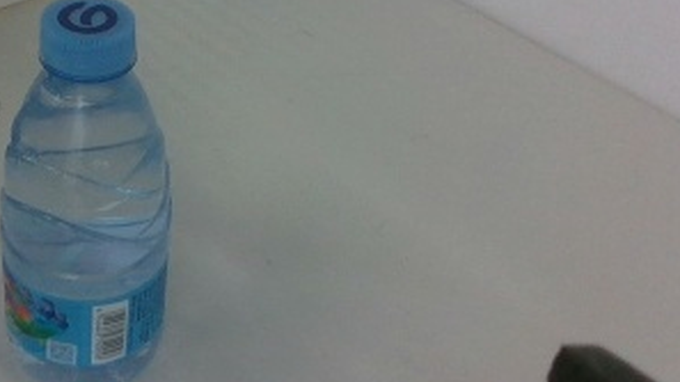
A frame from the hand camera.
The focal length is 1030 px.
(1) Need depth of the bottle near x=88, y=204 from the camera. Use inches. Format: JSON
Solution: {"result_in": 13.5}
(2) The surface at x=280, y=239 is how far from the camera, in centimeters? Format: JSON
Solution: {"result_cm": 50.3}
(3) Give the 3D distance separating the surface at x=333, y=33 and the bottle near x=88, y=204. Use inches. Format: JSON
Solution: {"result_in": 13.0}
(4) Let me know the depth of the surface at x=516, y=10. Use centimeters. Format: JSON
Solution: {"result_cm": 69.6}
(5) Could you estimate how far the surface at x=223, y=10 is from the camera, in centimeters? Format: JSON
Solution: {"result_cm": 64.6}
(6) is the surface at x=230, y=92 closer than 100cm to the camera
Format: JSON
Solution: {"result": true}
